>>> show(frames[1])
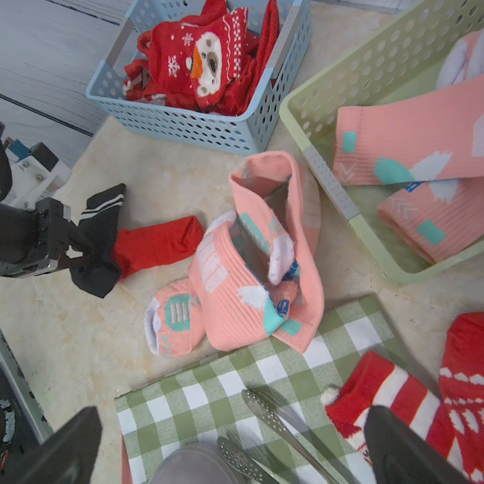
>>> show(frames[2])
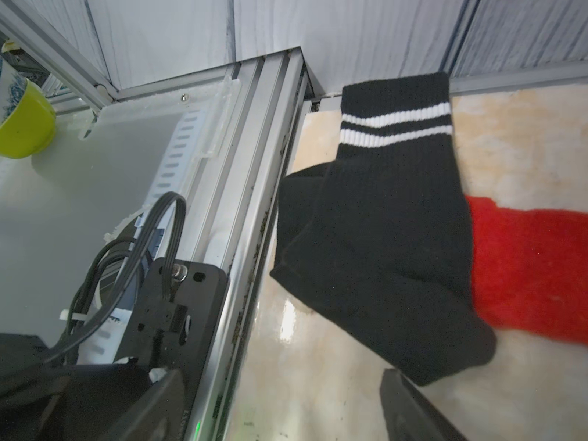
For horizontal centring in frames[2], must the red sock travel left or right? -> left
